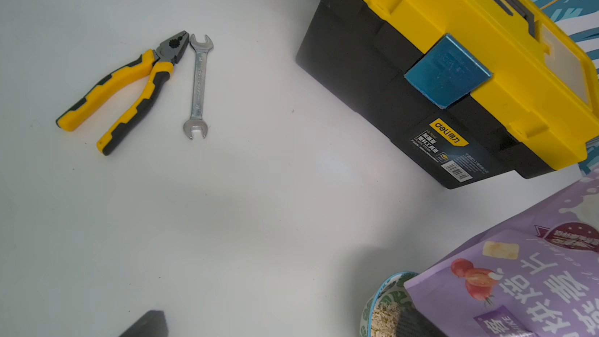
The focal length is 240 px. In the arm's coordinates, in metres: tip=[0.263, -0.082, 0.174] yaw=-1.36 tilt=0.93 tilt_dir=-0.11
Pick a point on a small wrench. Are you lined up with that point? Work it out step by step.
Small wrench: pixel (195, 123)
Where the gripper would land if lowered straight down: (214, 301)
Gap right in the image ≈ -0.039 m
Gap up in the image ≈ 0.175 m
Image right, in the arm's axes = (cos(yaw), sin(yaw)) = (cos(-1.36), sin(-1.36)) = (0.209, -0.978)
Image up, in the arm's axes = (-sin(yaw), cos(yaw)) = (0.978, 0.209)
Move = gap right · image right + gap up · image up = -0.039 · (0.209, -0.978) + 0.175 · (0.978, 0.209) = (0.163, 0.075) m
Goal = tip + move = (0.263, -0.082) + (0.163, 0.075) = (0.426, -0.007) m
Length of the move = √(0.163² + 0.075²) = 0.179 m
Lined up (within 0.02 m)? 0.179 ≥ 0.02, so no
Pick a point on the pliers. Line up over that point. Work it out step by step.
Pliers: pixel (156, 62)
Where the gripper would land if lowered straight down: (214, 301)
Gap right in the image ≈ -0.090 m
Gap up in the image ≈ 0.233 m
Image right, in the arm's axes = (cos(yaw), sin(yaw)) = (cos(-1.36), sin(-1.36)) = (0.209, -0.978)
Image up, in the arm's axes = (-sin(yaw), cos(yaw)) = (0.978, 0.209)
Move = gap right · image right + gap up · image up = -0.090 · (0.209, -0.978) + 0.233 · (0.978, 0.209) = (0.209, 0.137) m
Goal = tip + move = (0.263, -0.082) + (0.209, 0.137) = (0.472, 0.055) m
Length of the move = √(0.209² + 0.137²) = 0.250 m
Lined up already (within 0.02 m)? 0.250 ≥ 0.02, so no
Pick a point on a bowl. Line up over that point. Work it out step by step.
Bowl: pixel (391, 294)
Where the gripper would land if lowered straight down: (214, 301)
Gap right in the image ≈ 0.190 m
Gap up in the image ≈ 0.004 m
Image right, in the arm's axes = (cos(yaw), sin(yaw)) = (cos(-1.36), sin(-1.36)) = (0.209, -0.978)
Image up, in the arm's axes = (-sin(yaw), cos(yaw)) = (0.978, 0.209)
Move = gap right · image right + gap up · image up = 0.190 · (0.209, -0.978) + 0.004 · (0.978, 0.209) = (0.044, -0.185) m
Goal = tip + move = (0.263, -0.082) + (0.044, -0.185) = (0.307, -0.267) m
Length of the move = √(0.044² + (-0.185)²) = 0.190 m
Lined up already (within 0.02 m)? 0.190 ≥ 0.02, so no
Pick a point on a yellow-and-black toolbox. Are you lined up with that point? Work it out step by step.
Yellow-and-black toolbox: pixel (429, 43)
Where the gripper would land if lowered straight down: (214, 301)
Gap right in the image ≈ 0.179 m
Gap up in the image ≈ 0.236 m
Image right, in the arm's axes = (cos(yaw), sin(yaw)) = (cos(-1.36), sin(-1.36)) = (0.209, -0.978)
Image up, in the arm's axes = (-sin(yaw), cos(yaw)) = (0.978, 0.209)
Move = gap right · image right + gap up · image up = 0.179 · (0.209, -0.978) + 0.236 · (0.978, 0.209) = (0.268, -0.126) m
Goal = tip + move = (0.263, -0.082) + (0.268, -0.126) = (0.531, -0.208) m
Length of the move = √(0.268² + (-0.126)²) = 0.296 m
Lined up (within 0.02 m)? 0.296 ≥ 0.02, so no
